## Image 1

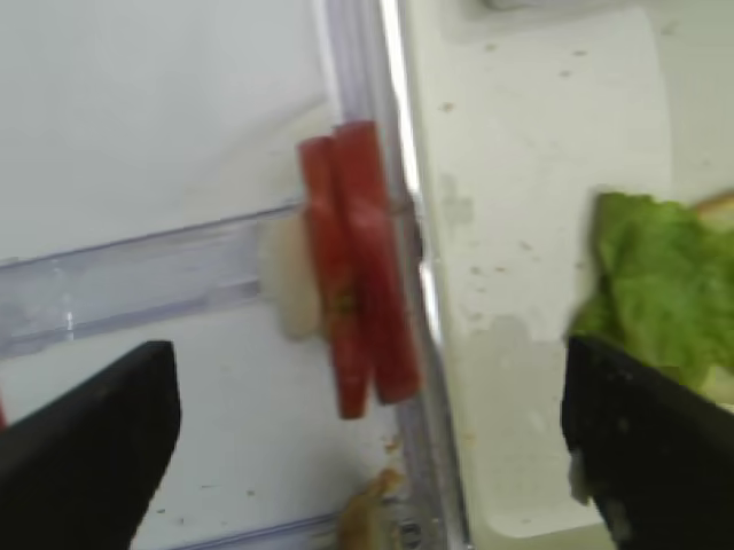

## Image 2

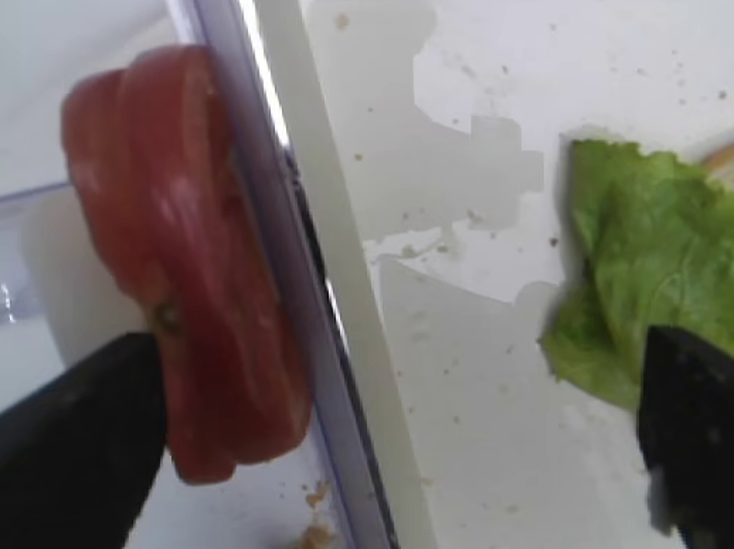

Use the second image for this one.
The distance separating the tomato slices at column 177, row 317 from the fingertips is 1.9 inches.
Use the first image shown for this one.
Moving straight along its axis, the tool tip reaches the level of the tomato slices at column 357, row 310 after 1.9 inches.
